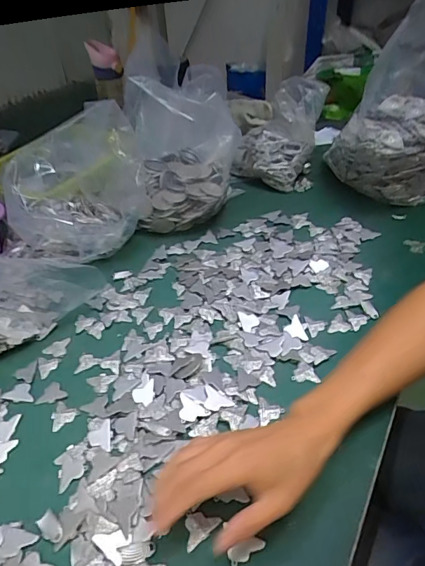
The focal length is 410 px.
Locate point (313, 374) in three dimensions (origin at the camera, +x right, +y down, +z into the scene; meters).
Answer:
(0.115, 0.103, 0.466)

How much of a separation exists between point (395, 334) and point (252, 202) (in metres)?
0.442

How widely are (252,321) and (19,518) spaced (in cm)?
31.9

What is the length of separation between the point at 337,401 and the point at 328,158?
0.575m

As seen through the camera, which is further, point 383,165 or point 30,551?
point 383,165

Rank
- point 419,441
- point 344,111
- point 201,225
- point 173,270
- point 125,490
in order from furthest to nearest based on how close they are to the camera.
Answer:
point 344,111 → point 201,225 → point 173,270 → point 419,441 → point 125,490

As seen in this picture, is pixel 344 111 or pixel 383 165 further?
pixel 344 111

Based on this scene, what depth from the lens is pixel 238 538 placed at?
0.301 metres

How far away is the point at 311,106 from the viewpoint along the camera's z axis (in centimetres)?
80.2

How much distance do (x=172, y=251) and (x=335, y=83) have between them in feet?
4.806

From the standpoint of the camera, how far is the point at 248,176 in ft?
2.700

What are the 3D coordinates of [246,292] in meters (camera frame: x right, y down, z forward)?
(0.047, 0.013, 0.573)

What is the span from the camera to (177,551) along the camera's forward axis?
1.121 feet

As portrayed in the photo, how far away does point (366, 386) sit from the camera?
1.206ft

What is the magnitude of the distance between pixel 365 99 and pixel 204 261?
1.172 feet

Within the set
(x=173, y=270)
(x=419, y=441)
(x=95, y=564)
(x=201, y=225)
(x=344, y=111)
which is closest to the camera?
(x=95, y=564)

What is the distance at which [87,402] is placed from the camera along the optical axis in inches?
18.05

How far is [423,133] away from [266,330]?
0.401m

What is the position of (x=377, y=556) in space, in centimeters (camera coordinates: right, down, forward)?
(17.4, 28.9, 43.5)

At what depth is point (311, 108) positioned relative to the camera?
80.2 cm

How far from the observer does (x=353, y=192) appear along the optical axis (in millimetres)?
754

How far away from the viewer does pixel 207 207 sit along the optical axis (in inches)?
27.03

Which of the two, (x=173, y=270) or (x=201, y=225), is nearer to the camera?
(x=173, y=270)
